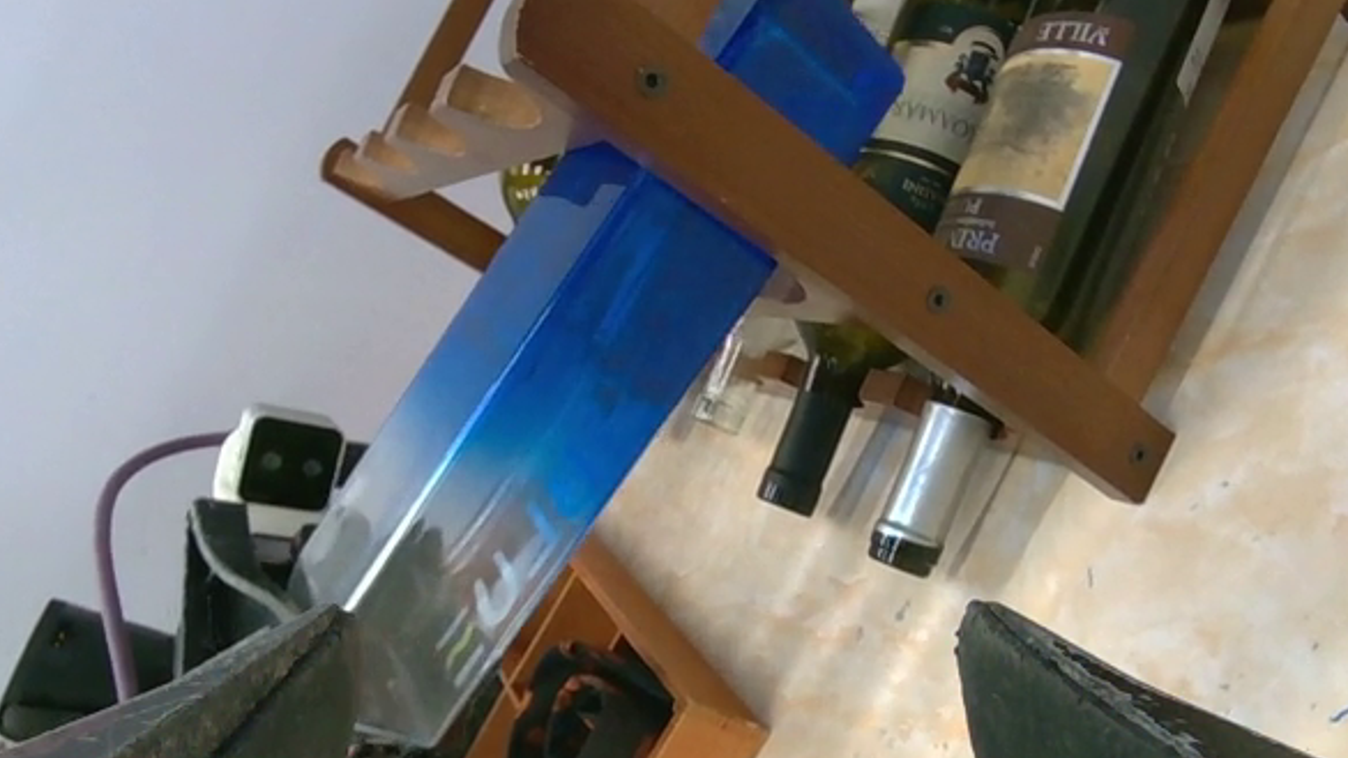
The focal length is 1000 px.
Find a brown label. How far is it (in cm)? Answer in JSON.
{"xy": [1070, 47], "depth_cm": 37.5}
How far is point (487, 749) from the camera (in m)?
0.61
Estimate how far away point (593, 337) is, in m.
0.31
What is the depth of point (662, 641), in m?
0.52
